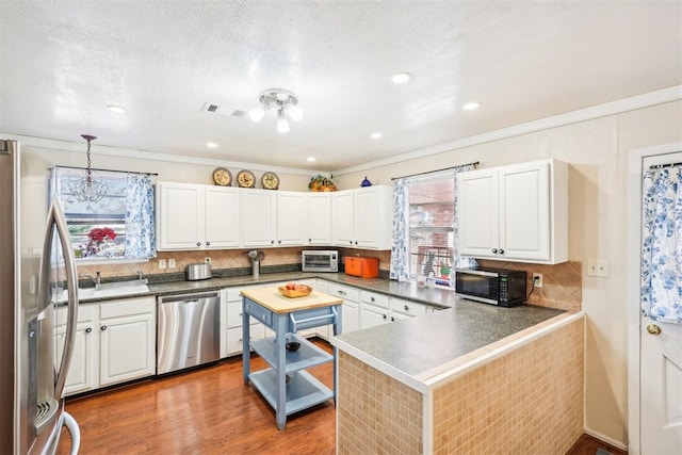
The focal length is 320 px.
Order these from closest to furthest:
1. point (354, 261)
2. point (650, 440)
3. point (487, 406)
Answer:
point (487, 406)
point (650, 440)
point (354, 261)

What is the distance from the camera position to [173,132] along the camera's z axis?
3.00 m

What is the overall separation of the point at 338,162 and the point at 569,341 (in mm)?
3185

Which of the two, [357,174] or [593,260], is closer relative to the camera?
[593,260]

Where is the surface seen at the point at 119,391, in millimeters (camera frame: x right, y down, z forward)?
(-2095, 1555, 3076)

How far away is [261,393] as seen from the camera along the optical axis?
2.90m

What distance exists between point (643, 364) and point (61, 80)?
410 centimetres

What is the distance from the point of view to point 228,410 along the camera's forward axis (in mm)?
2723

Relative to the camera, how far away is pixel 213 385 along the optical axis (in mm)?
3174

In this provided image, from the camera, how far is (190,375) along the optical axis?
340 cm

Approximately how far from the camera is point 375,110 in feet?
8.07

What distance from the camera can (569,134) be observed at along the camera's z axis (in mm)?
2512

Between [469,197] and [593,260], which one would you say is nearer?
[593,260]

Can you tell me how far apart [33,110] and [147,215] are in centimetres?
145

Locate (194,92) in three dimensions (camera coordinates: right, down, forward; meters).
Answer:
(-0.95, -0.88, 2.11)

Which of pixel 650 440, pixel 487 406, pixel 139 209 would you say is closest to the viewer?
pixel 487 406

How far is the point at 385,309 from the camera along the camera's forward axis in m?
3.37

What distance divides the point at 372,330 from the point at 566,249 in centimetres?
166

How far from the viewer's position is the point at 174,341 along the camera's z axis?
335cm

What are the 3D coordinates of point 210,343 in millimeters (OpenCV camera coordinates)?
(-1430, 1272, 3557)

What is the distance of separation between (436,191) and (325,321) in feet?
6.37

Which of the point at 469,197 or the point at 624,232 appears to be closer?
the point at 624,232

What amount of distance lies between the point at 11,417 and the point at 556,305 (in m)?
3.14
